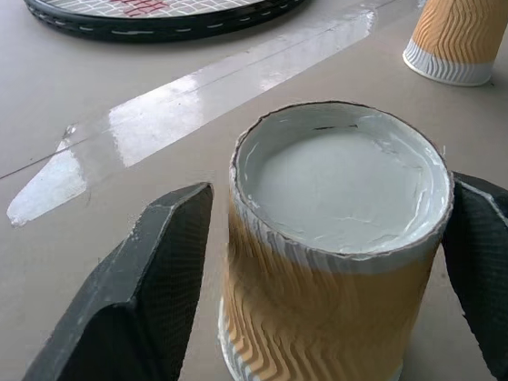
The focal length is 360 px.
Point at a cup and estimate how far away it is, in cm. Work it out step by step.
Location: (340, 206)
Endpoints: (229, 240), (433, 255)
Apparent size = √((433 − 229)² + (255 − 240)²) = 205 px
Actual size ≈ 4.7 cm
Distance = focal length × actual size / apparent size = 360 × 4.7 / 205 = 8.3 cm
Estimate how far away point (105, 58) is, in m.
0.267
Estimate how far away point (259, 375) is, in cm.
9.5
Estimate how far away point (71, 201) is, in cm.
16.1
